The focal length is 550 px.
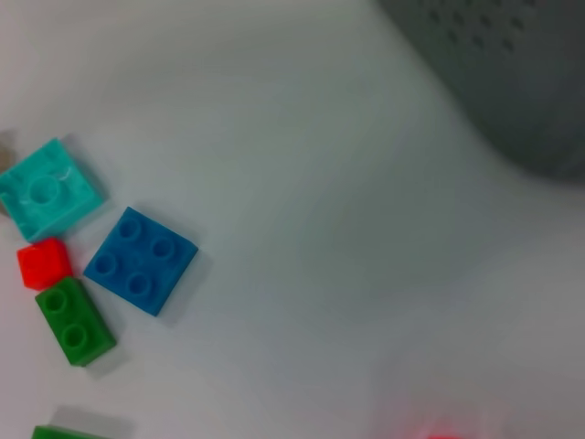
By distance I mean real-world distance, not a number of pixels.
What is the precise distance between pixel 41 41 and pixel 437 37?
0.574ft

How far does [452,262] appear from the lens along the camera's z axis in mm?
210

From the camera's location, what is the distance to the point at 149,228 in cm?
21.5

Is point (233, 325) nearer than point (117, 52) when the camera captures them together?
Yes

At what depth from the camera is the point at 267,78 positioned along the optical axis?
239 mm

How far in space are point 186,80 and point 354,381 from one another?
0.471ft

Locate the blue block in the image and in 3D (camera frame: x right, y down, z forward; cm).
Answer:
[142,261], at (-5.9, 1.5, 21.1)

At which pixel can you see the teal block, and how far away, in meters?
[46,187], 0.225 meters

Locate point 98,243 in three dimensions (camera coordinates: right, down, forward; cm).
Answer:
(-8.0, 0.8, 22.5)

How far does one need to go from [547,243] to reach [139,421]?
16.4 centimetres

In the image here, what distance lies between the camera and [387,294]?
0.685 feet

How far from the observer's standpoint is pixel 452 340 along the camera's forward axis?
0.202m

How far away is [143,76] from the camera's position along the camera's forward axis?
0.244 m

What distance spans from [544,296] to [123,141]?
17.8cm

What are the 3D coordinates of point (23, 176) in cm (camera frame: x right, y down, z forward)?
(-11.1, -1.9, 22.7)

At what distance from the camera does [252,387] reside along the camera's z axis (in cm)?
20.4

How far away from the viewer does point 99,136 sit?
23.8 centimetres
